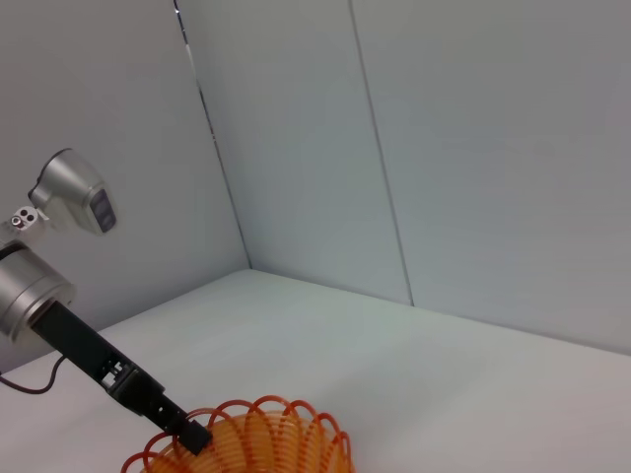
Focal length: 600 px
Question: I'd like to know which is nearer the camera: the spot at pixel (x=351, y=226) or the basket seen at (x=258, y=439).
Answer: basket seen at (x=258, y=439)

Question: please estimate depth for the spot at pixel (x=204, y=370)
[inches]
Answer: 24.9

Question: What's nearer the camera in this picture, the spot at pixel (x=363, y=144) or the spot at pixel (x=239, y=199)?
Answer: spot at pixel (x=363, y=144)

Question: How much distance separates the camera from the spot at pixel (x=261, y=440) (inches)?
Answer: 16.5

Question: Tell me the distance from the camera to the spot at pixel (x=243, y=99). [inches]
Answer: 31.5

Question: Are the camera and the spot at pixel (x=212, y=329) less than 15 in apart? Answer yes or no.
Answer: No.

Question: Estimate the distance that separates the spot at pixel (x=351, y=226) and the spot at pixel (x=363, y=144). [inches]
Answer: 4.3

